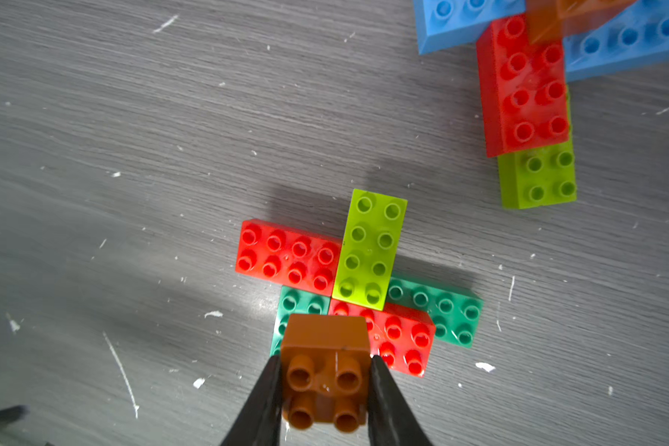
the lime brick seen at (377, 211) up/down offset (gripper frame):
2.8 cm up
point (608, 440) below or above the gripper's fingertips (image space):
below
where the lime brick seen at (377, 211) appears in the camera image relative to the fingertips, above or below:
above
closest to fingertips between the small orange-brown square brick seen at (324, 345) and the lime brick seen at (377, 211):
small orange-brown square brick
